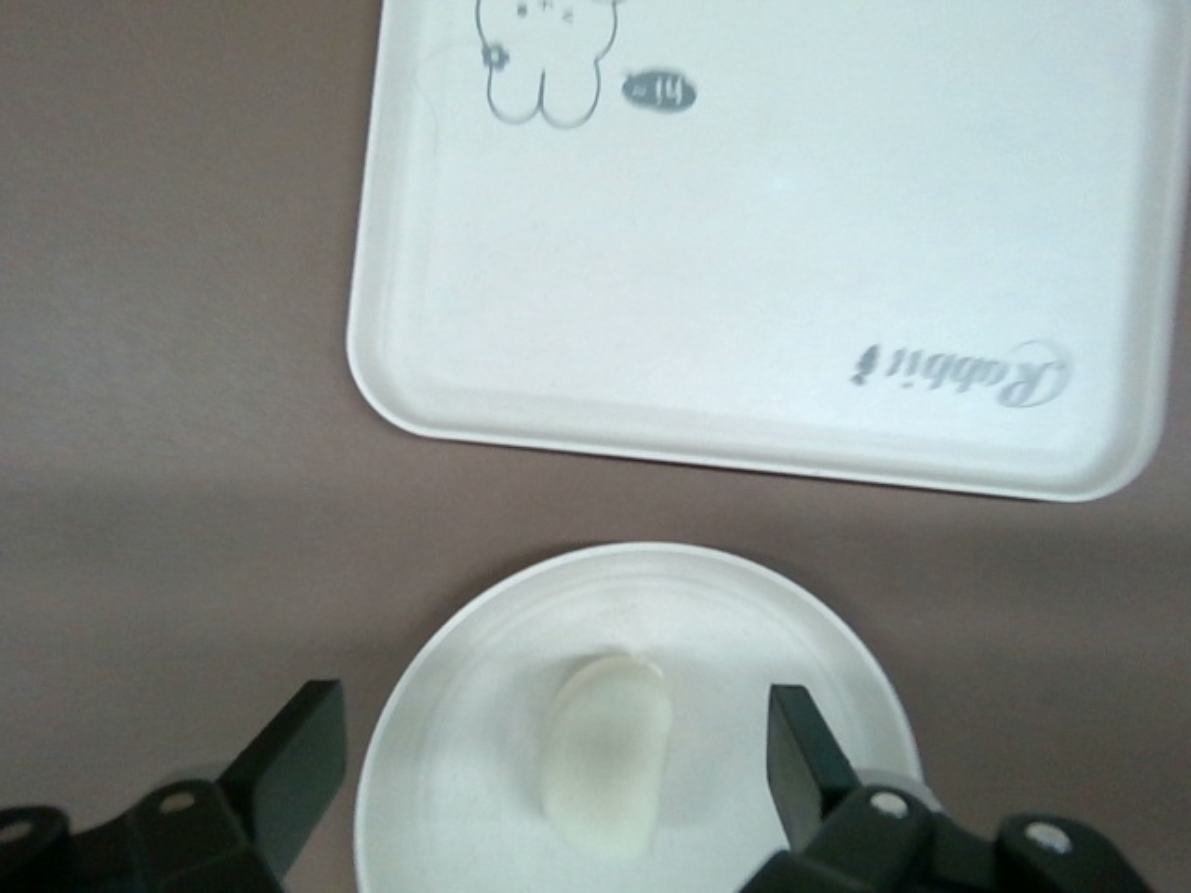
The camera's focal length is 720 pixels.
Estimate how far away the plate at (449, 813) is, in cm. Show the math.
True size ~ 17.9 cm
Edges: (380, 718), (905, 718)
Size in the image = 905 - 380 = 525 px
Depth = focal length * true size / size in the image = 720 * 17.9 / 525 = 24.5 cm
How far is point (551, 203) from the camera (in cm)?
26.5
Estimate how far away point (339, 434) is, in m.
0.26
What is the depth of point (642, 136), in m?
0.27
